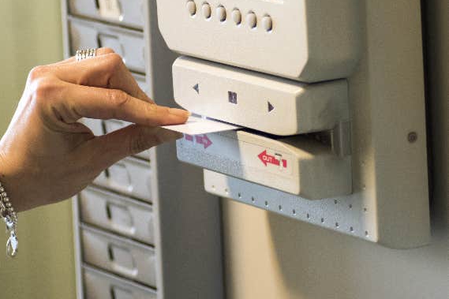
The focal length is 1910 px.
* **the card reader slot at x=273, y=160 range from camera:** 1.29 m.
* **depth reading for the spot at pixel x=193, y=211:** 1.46 m.
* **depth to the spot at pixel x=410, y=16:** 1.26 m.
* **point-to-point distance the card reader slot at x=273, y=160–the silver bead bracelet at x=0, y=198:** 0.23 m.
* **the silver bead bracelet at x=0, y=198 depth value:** 1.42 m.
